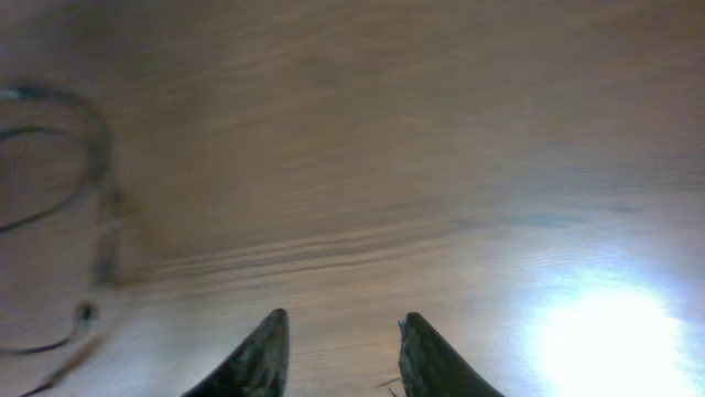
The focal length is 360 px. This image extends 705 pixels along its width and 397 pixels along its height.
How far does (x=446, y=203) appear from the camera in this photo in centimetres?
27.4

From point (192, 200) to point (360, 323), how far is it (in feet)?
0.584

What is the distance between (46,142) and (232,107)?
0.183 metres

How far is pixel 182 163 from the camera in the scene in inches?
11.91

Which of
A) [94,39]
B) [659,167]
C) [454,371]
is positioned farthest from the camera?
[94,39]

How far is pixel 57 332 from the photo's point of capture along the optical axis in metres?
0.352

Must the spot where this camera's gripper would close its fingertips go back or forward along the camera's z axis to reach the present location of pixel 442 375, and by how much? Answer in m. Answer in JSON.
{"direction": "back", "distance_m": 0.033}

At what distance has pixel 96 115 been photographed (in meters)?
0.308

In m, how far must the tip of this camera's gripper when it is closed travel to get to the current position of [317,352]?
0.240

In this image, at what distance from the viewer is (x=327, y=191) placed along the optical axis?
0.941ft

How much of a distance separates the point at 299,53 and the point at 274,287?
192mm

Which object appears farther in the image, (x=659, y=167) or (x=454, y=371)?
(x=659, y=167)

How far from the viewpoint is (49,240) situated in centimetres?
33.6

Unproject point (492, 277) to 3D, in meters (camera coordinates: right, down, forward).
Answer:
(0.112, 0.062, 0.278)

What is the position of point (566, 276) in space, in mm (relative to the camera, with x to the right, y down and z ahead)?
(165, 60, 269)

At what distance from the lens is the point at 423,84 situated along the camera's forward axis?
0.863ft

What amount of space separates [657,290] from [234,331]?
1.115 feet

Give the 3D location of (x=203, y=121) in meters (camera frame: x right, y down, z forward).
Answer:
(-0.120, -0.062, 0.294)

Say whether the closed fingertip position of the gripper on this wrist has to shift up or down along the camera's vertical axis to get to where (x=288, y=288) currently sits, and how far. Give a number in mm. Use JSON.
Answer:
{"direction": "down", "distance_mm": 43}

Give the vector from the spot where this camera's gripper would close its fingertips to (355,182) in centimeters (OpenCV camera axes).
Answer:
(0.5, -4.7, 18.8)

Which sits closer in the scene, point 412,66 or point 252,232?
point 412,66

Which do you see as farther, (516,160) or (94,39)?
(94,39)

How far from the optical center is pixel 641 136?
24.6 cm

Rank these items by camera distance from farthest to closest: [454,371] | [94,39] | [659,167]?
[94,39] > [659,167] > [454,371]

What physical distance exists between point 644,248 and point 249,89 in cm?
32.0

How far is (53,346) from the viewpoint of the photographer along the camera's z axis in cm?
35.6

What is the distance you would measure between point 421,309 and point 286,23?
248 mm
